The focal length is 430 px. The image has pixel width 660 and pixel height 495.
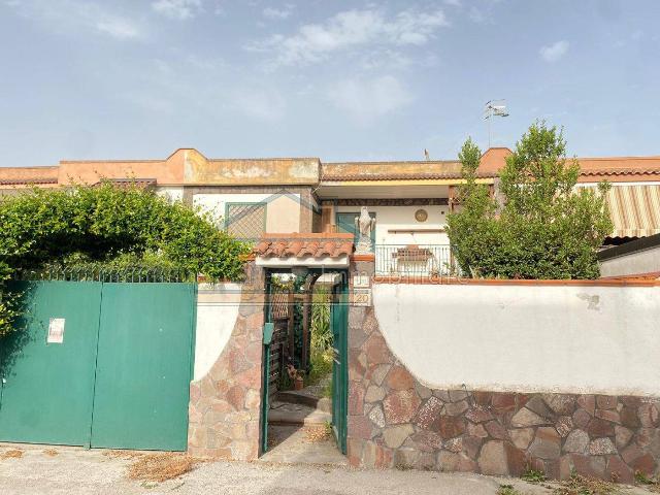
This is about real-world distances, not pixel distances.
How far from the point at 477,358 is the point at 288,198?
11.3 meters

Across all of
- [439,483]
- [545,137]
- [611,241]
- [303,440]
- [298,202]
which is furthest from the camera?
[298,202]

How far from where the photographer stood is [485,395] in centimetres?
631

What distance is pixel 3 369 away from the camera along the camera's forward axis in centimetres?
717

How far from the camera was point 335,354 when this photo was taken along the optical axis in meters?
7.94

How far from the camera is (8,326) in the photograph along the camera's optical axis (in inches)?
276

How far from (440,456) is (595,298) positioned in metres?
3.27

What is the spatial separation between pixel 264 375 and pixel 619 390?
531 cm

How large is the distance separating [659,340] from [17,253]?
1001 centimetres

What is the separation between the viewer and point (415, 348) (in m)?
6.54

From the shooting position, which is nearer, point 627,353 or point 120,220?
point 627,353

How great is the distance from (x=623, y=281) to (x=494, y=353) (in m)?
2.15

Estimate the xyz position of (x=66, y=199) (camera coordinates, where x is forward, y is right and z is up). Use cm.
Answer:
(748, -462, 84)

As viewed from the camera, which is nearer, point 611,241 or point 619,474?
point 619,474

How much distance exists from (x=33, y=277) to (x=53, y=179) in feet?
40.9

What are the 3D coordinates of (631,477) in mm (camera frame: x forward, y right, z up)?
(5988, 4233, -3234)

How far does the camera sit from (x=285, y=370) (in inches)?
447

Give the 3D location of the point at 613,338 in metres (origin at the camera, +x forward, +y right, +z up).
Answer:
(6.25, 4.14, -1.34)

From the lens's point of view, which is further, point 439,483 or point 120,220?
point 120,220

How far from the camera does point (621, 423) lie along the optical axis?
6.09 m

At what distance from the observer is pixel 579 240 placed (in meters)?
8.88

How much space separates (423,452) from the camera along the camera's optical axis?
6297mm

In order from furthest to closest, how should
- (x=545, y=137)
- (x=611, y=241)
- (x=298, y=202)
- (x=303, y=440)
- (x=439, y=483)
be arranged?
(x=298, y=202) > (x=611, y=241) > (x=545, y=137) > (x=303, y=440) > (x=439, y=483)
